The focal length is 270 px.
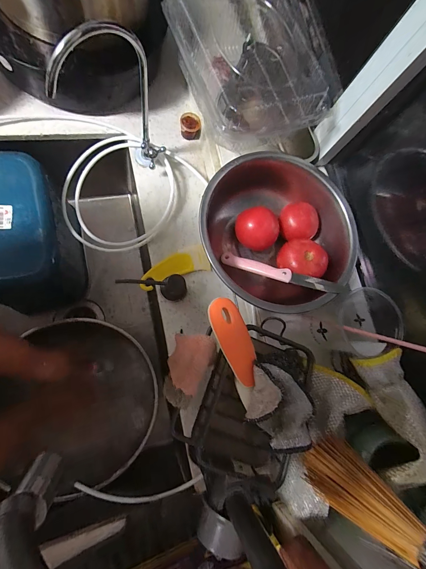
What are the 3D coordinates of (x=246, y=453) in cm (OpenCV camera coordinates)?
(4.4, 21.8, 34.6)

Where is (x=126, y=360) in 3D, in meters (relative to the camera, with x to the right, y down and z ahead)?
(-0.185, 0.162, 0.572)

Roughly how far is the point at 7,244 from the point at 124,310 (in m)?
0.282

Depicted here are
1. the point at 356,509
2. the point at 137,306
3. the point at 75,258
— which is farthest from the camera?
the point at 137,306

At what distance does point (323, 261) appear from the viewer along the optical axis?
42.7 centimetres

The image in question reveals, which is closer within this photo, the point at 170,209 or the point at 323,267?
the point at 323,267

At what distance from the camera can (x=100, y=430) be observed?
0.527 meters

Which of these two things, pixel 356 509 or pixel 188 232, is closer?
pixel 356 509

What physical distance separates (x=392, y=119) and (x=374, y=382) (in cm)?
36.9

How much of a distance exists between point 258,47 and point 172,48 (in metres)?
0.175

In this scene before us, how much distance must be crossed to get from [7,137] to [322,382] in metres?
0.652

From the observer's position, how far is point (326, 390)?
0.372 m

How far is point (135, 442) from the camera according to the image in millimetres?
519

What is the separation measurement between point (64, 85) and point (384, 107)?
0.497m

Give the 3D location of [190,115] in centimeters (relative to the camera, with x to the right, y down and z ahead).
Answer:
(-4.3, -32.2, 51.2)

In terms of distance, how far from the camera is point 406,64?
299 millimetres

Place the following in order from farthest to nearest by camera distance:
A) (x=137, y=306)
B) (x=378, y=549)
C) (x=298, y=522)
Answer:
(x=137, y=306) → (x=298, y=522) → (x=378, y=549)

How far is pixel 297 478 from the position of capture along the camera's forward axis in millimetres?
373

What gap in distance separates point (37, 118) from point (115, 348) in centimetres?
45.2

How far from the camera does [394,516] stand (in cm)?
25.0

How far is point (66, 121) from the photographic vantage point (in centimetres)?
48.4

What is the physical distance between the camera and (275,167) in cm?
43.1
